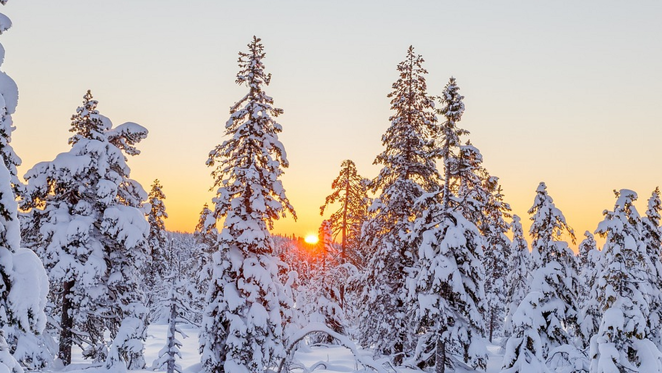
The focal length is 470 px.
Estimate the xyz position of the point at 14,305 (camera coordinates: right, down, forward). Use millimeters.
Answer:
(-3669, 1381, 5496)

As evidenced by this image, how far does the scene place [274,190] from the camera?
18.9m

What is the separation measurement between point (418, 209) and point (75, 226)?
13867 millimetres

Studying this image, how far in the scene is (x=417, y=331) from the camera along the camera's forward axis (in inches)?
818

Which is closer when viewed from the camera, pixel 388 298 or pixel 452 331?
pixel 452 331

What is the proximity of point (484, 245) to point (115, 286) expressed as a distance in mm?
15342

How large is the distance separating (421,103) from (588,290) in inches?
861

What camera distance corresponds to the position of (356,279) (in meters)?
28.1

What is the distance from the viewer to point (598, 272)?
2020cm

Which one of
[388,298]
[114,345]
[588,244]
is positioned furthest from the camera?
[588,244]

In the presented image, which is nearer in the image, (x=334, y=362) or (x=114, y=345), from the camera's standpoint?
(x=114, y=345)

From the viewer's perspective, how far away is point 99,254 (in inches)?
683

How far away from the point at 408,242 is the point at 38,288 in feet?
61.3

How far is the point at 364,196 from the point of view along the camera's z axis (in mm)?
35094

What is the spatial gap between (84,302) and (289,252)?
103ft

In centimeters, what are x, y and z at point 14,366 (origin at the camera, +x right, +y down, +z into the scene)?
(-409, 232, 613)

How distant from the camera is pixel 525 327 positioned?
14.1 metres

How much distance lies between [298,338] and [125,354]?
399 inches

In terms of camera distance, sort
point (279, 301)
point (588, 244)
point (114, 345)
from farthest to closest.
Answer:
point (588, 244), point (279, 301), point (114, 345)

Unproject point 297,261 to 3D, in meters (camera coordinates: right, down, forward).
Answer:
(-3.73, 8.43, 53.12)

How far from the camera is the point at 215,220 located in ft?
61.1

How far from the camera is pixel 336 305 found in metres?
34.2

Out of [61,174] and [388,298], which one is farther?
[388,298]
